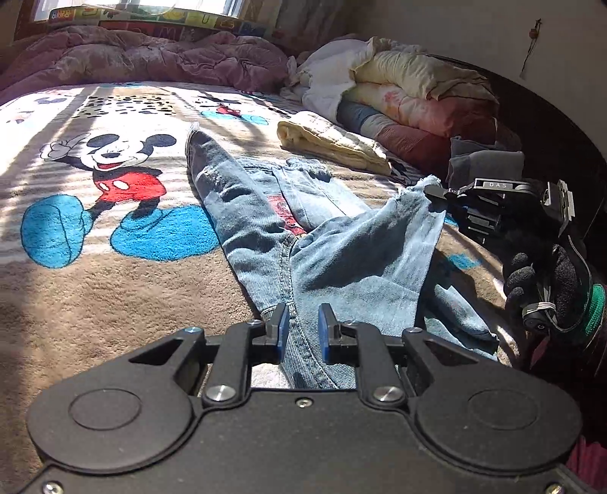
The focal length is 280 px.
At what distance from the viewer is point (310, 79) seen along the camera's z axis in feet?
3.77

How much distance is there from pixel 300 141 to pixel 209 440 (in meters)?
0.56

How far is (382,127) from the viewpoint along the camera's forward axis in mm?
862

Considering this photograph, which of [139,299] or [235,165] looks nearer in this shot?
[139,299]

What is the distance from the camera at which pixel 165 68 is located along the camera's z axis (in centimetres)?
98.9

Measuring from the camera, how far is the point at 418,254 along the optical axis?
233 millimetres

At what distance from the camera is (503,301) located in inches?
12.99

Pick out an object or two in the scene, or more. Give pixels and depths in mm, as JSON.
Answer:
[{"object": "jeans", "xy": [342, 258], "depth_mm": 223}]

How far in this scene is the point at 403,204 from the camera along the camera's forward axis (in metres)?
0.27

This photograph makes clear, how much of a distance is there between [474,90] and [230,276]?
1.03 m

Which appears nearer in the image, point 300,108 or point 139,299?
point 139,299

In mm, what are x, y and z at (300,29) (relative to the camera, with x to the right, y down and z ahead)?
(-30, -1399, 1449)

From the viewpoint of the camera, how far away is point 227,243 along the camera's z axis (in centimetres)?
23.2

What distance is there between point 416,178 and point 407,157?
11.7 centimetres

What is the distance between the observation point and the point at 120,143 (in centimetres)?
35.9

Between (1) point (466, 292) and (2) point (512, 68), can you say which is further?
(2) point (512, 68)

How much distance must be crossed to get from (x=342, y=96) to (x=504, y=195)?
892 millimetres

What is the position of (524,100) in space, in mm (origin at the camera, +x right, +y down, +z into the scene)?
(976, -644, 848)
